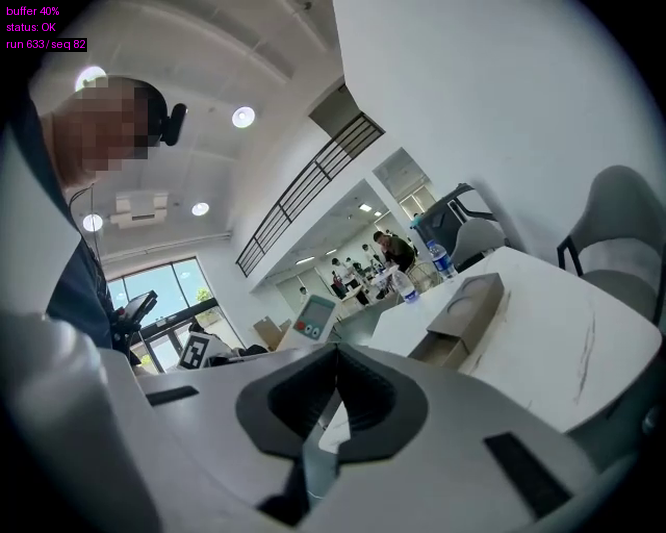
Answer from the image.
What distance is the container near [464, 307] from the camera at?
0.34 m
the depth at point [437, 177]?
2.06 m
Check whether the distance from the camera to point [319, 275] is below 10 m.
yes
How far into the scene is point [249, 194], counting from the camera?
4.22 m
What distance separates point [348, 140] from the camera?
3.09 m
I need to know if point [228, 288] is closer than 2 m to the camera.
no
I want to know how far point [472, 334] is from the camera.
0.28 m
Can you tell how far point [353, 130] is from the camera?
2.94 m
